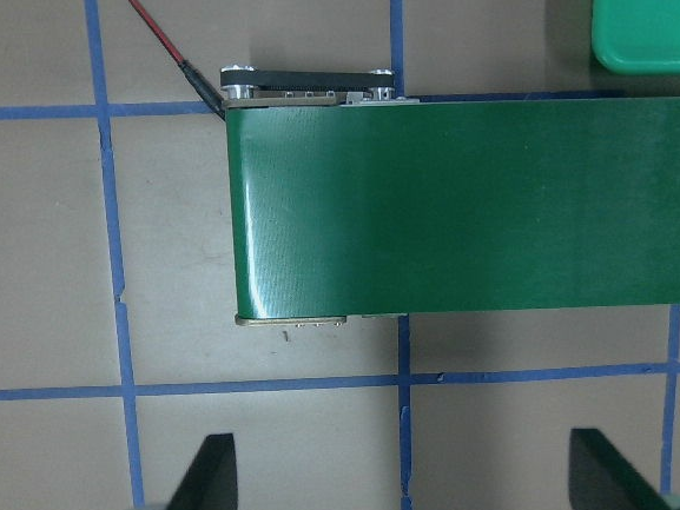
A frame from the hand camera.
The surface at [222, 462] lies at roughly 13.4 cm from the camera.
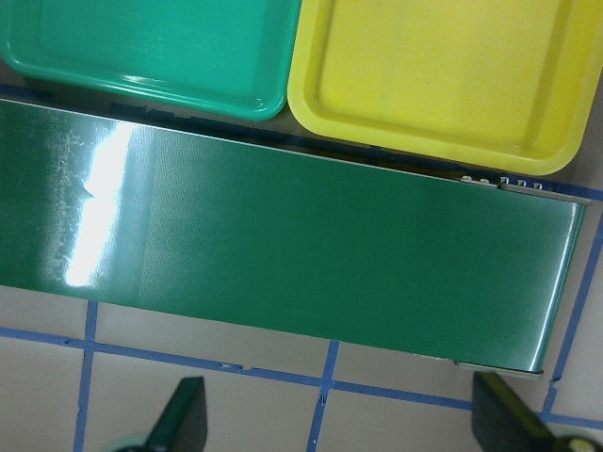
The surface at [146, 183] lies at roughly 35.2 cm from the camera.
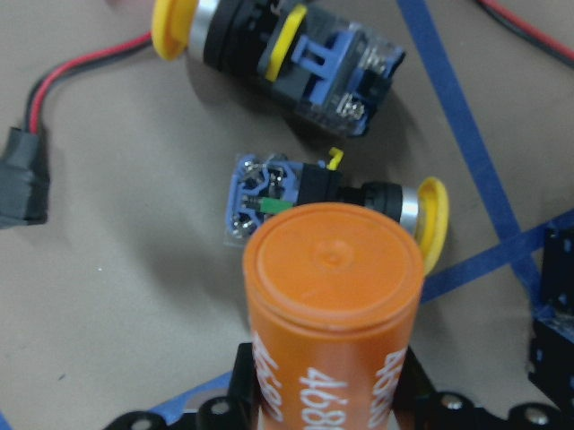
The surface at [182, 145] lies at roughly 17.4 cm from the camera.
